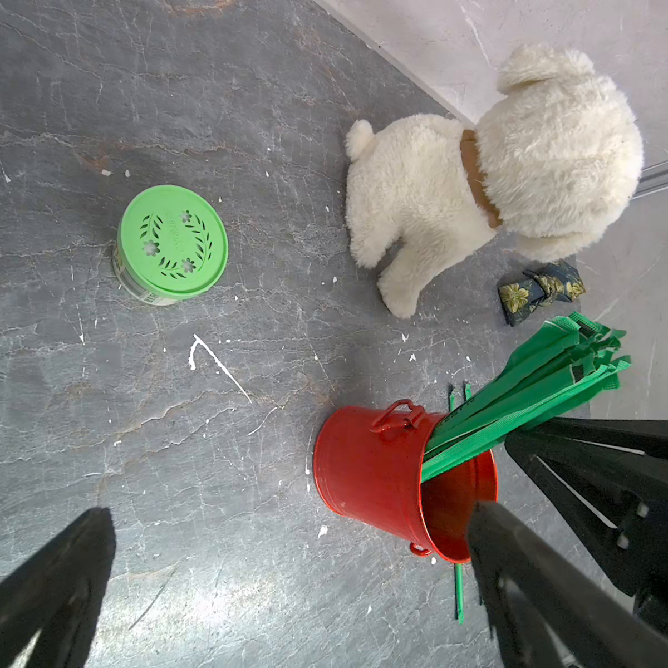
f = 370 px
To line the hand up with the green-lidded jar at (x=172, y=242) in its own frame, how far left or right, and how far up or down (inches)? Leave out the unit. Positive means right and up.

[-2.9, 0.9]

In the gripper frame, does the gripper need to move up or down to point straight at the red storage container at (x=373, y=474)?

down

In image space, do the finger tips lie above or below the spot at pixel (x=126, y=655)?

above

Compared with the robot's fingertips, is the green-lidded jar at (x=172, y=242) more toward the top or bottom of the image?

top

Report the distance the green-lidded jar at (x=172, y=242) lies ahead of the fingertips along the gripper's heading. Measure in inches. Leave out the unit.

6.5

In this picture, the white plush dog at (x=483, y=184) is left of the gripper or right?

right

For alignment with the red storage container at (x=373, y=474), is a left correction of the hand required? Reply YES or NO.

NO

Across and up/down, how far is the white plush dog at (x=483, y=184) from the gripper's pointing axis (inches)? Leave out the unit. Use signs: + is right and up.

[6.3, 1.6]

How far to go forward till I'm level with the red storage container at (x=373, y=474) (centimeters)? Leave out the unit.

13.1

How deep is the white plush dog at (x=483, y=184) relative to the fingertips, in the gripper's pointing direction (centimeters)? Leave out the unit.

26.4

